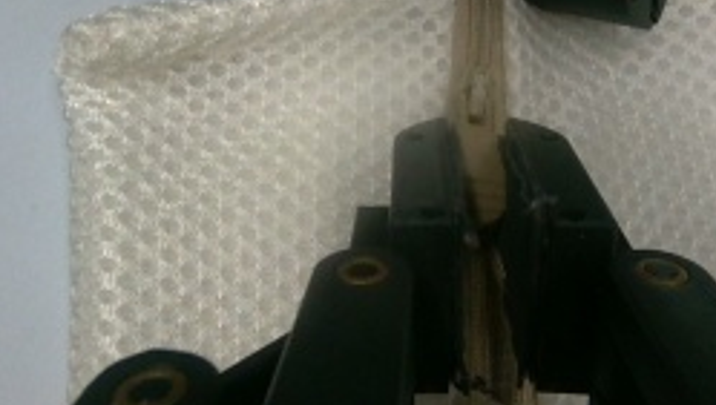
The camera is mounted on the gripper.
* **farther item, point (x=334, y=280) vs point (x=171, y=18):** point (x=171, y=18)
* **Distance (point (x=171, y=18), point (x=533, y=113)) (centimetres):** 6.7
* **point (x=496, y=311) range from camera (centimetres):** 8.9
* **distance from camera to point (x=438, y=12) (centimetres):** 11.2
